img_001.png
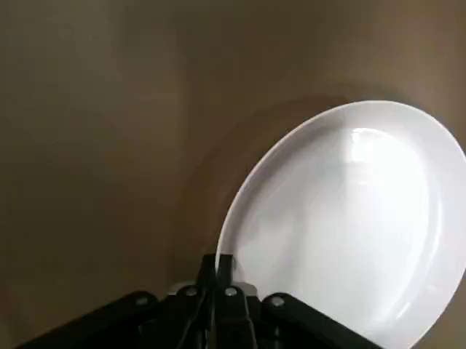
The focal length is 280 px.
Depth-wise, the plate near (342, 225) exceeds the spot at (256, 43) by 2.2 cm.
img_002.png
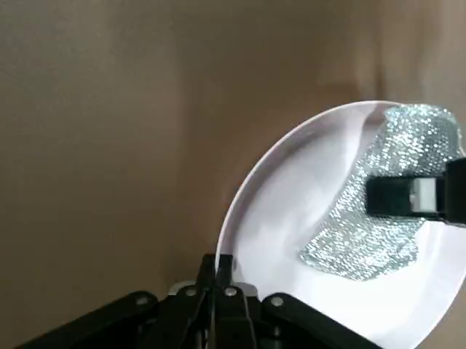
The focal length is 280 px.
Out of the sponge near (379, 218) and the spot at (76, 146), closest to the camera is the spot at (76, 146).
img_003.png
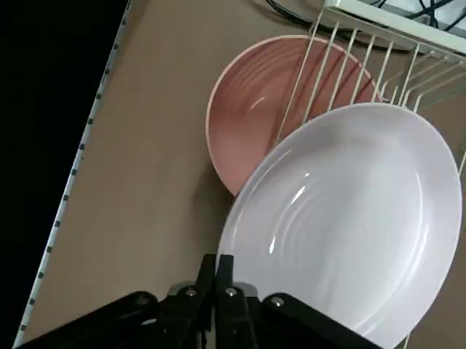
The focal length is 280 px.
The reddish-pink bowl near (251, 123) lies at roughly 38.6 cm from the camera.
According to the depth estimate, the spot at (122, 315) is 9.5 cm from the camera.
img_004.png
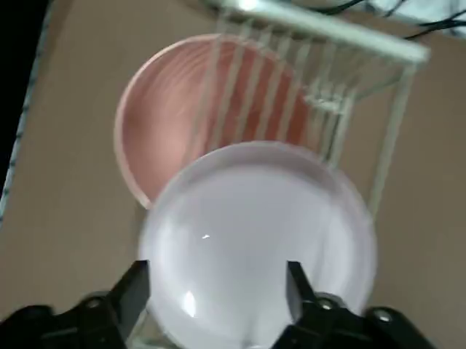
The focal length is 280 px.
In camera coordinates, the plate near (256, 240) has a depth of 23.8 cm.
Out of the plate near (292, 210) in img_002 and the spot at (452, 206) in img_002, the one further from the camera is the plate near (292, 210) in img_002.
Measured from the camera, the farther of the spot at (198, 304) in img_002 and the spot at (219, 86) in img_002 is the spot at (219, 86) in img_002.
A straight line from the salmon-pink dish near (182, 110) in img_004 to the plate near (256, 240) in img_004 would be 20.0 cm long.
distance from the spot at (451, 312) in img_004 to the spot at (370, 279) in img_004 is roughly 32.5 cm
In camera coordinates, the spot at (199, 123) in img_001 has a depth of 14.7 cm.
